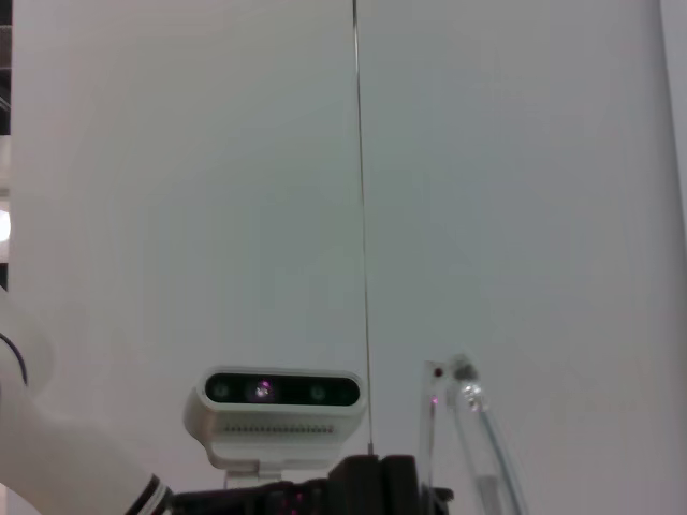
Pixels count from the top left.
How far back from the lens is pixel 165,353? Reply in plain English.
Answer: 26.2 inches, roughly.
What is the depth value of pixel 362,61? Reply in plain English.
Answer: Around 27.5 inches.
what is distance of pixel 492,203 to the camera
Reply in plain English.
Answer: 27.5 inches or so.
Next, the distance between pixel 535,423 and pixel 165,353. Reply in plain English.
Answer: Looks like 15.4 inches.
